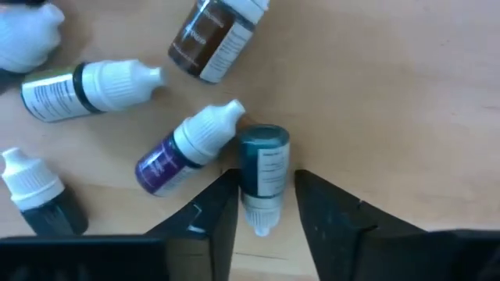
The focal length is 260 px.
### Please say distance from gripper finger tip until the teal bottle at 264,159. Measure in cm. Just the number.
2.5

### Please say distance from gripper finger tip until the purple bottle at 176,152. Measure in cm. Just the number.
4.4

